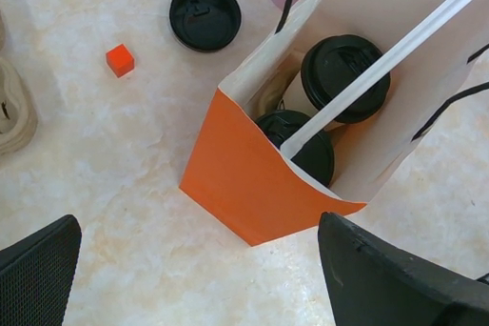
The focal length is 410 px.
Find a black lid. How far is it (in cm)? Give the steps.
Pixel: (205, 8)
Endpoints: (169, 16), (241, 16)
Span in pixels = 241 - 169 = 72 px
Real span: about 9.2 cm
Depth = focal length * real span / span in pixels = 410 * 9.2 / 72 = 52.4 cm
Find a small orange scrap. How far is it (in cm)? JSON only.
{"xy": [117, 55], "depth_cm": 49.2}
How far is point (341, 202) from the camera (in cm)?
23.4
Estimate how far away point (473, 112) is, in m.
0.578
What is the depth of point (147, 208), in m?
0.479
